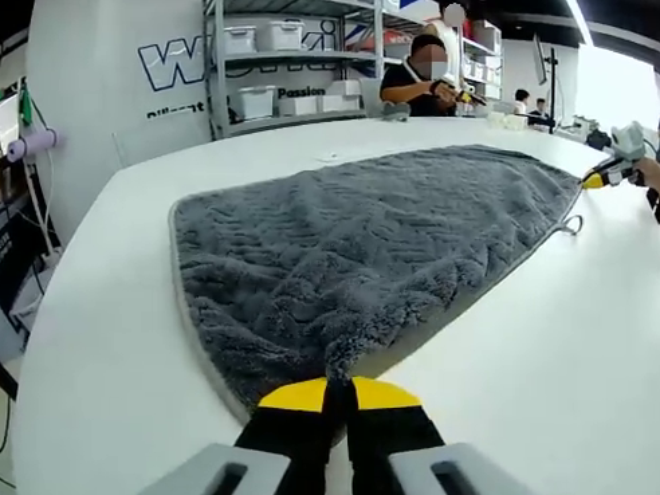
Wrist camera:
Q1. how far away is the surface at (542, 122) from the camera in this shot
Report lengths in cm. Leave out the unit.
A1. 164.6

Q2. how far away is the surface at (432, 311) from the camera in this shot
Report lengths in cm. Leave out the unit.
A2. 15.0

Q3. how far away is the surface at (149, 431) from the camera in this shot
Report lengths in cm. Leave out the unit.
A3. 9.7

